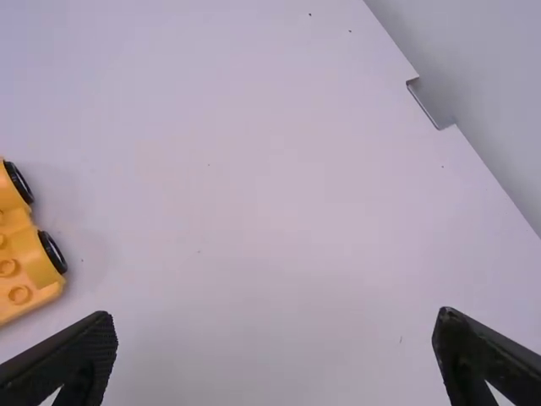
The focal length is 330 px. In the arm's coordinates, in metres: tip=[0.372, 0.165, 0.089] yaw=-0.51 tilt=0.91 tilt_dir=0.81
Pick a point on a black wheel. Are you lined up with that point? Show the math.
Black wheel: pixel (18, 179)
Spot straight below the gripper: (212, 343)
Error right in the image ≈ -0.120 m
Error up in the image ≈ 0.086 m
Image right, in the arm's axes = (cos(yaw), sin(yaw)) = (cos(-0.51), sin(-0.51)) = (0.873, -0.488)
Image up, in the arm's axes = (-sin(yaw), cos(yaw)) = (0.488, 0.873)
Move = error right × image right + error up × image up = -0.120 × (0.873, -0.488) + 0.086 × (0.488, 0.873) = (-0.063, 0.134) m
New position = tip + move = (0.372, 0.165) + (-0.063, 0.134) = (0.309, 0.299) m
Distance to move = √((-0.063)² + 0.134²) = 0.148 m
Lined up (within 0.02 m)? 0.148 ≥ 0.02, so no
